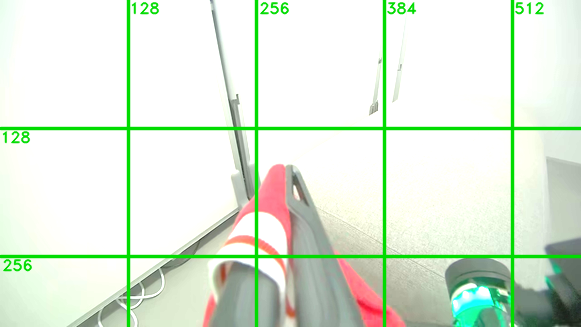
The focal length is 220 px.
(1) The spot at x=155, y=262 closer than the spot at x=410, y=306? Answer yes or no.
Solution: No
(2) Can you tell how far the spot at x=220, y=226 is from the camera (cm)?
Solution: Around 90 cm
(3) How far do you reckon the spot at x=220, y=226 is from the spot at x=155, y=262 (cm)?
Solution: Around 27 cm
